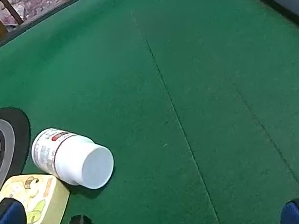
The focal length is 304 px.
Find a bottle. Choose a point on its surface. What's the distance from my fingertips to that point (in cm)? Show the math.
Where the fingertips would meet: pixel (156, 194), depth: about 12.9 cm
Bottle: pixel (73, 158), depth: about 18.9 cm
Ahead = object depth - fingertip depth = 18.9 - 12.9 = 6.0 cm
Right of the fingertips: about -5.2 cm
Down from the fingertips: about -0.6 cm
Total distance = sqrt(ahead^2 + right^2 + down^2) = sqrt(6.0^2 + (-5.2)^2 + (-0.6)^2) = 8.0 cm
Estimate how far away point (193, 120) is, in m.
0.217
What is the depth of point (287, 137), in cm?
17.3
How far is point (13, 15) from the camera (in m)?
1.509
